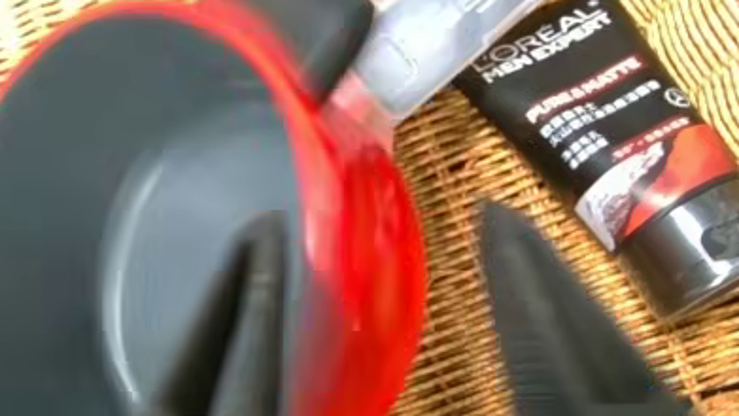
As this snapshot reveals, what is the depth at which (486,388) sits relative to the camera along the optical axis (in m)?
0.229

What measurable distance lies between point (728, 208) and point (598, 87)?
0.061m

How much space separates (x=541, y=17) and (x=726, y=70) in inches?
2.77

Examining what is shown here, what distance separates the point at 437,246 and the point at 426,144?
0.139ft

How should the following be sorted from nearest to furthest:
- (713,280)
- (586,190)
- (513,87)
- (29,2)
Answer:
(713,280), (586,190), (513,87), (29,2)

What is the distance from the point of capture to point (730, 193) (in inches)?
7.90

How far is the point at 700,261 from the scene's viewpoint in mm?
192

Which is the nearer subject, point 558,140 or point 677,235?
point 677,235

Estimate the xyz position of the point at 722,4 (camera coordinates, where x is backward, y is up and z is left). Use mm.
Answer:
(-203, 64, -111)

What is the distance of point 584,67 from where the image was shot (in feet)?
0.766

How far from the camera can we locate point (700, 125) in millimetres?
214

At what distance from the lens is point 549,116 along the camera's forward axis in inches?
8.85

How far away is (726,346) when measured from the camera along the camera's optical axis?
0.226 metres

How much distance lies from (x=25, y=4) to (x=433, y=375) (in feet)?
0.794

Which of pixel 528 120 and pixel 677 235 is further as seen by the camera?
pixel 528 120

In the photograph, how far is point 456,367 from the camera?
232 millimetres

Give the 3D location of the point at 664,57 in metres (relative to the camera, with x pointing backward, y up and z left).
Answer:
(-0.236, 0.055, -0.109)

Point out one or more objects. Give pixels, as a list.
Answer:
- red bowl [148,267]
